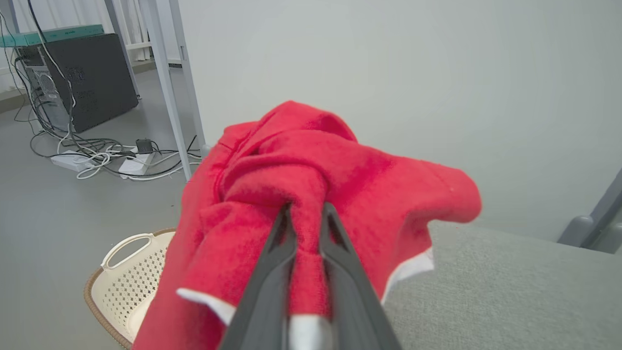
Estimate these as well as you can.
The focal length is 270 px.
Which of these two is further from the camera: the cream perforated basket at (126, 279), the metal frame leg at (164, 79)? The metal frame leg
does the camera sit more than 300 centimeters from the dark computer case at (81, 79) Nope
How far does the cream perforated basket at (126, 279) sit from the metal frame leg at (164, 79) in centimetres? 65.6 centimeters
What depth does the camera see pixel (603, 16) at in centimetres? 41.7 centimeters
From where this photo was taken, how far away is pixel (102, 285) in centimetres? 54.5 centimeters
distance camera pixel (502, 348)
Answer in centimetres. 20.3 centimeters
